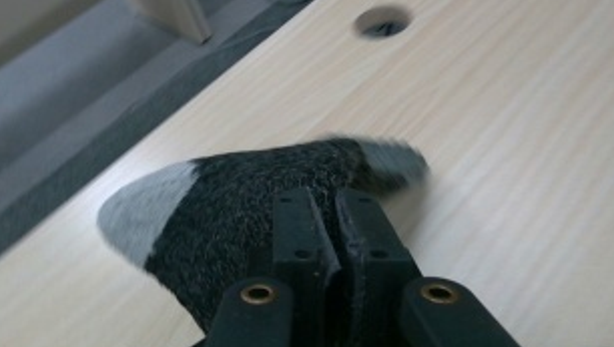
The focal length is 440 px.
(1) Of the spot at (400, 195) and the spot at (418, 317), which sits deeper in the scene?
A) the spot at (400, 195)
B) the spot at (418, 317)
Solution: A)
(2) Which is nearest the camera out of the spot at (498, 225) and the spot at (291, 103)?
A) the spot at (498, 225)
B) the spot at (291, 103)
Solution: A)
(3) Where along the depth axis is the spot at (598, 189), counting from the camera?
A) 231 millimetres
B) 946 millimetres
C) 114 millimetres
D) 468 millimetres
Solution: A)
